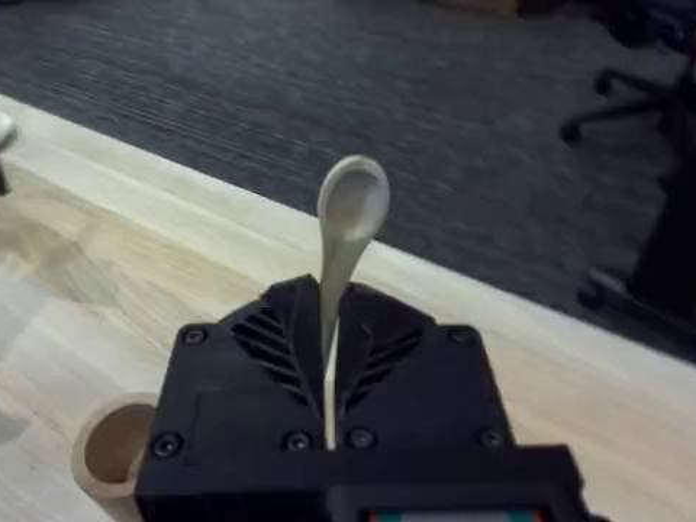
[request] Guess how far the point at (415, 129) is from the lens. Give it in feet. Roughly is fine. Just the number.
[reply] 7
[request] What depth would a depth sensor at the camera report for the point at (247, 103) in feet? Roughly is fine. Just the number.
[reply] 8
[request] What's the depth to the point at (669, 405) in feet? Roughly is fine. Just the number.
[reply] 1
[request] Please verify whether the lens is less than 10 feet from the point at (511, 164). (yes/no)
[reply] yes
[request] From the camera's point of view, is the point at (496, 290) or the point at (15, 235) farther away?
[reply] point at (15, 235)
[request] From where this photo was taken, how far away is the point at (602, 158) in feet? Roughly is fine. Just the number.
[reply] 6
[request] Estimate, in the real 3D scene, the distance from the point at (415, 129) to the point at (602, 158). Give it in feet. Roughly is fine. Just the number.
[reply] 2
